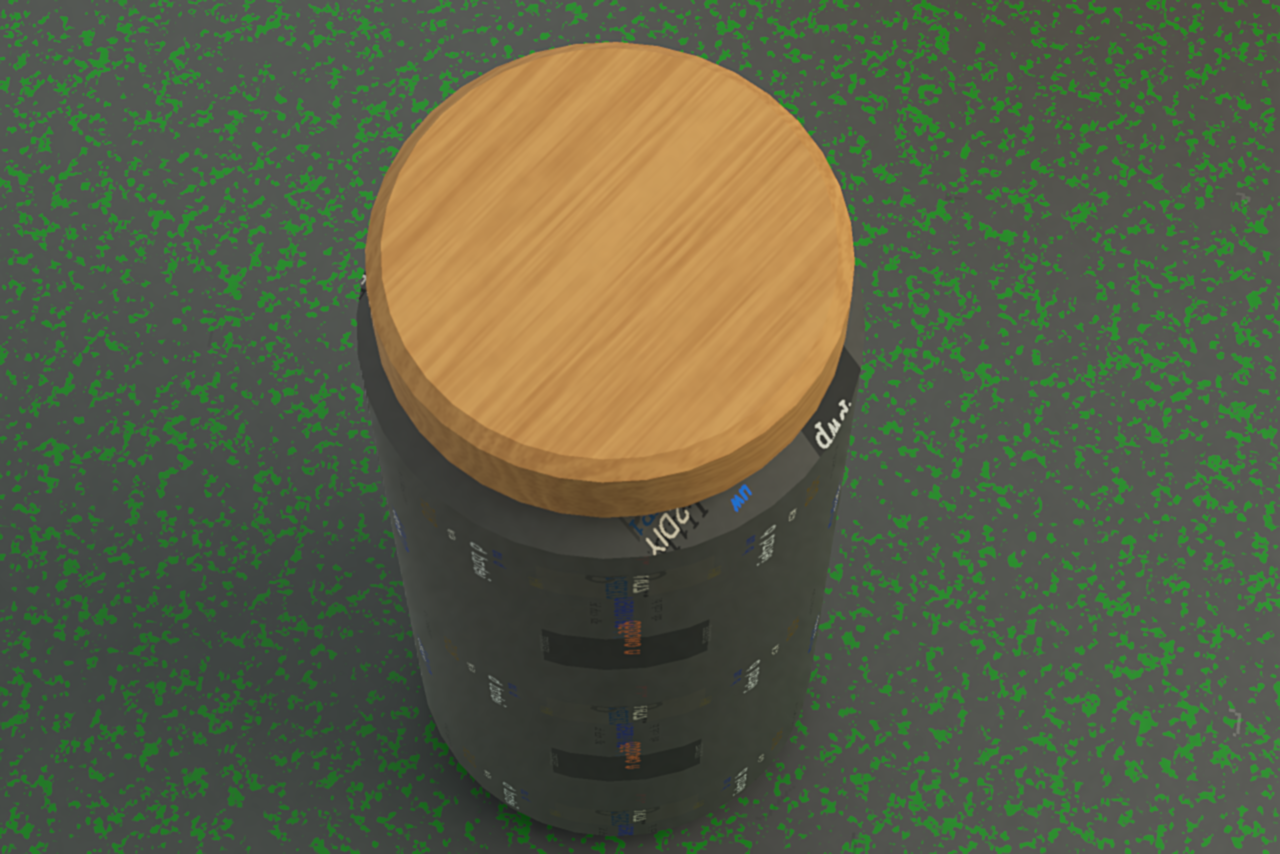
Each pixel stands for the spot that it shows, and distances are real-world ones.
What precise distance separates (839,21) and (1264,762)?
0.15 meters

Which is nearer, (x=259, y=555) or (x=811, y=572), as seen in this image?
(x=811, y=572)

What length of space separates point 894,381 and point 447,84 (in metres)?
0.10

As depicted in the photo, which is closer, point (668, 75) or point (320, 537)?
point (668, 75)

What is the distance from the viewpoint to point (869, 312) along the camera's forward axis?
1.710 feet

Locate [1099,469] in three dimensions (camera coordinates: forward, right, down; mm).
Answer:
(510, 76, 7)

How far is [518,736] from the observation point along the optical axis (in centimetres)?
44.3

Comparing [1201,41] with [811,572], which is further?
[1201,41]

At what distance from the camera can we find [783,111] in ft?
1.21

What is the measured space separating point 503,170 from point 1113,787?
177 millimetres

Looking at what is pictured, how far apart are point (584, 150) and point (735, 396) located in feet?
0.12

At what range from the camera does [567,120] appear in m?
0.37

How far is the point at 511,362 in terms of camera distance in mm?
355

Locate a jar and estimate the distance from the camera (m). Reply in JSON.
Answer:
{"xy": [612, 424], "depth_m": 0.352}

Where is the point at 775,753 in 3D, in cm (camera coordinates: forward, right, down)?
(48.2, 2.1, 5.1)

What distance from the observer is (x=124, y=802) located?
488 millimetres

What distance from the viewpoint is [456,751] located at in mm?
479

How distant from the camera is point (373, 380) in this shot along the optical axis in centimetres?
37.5
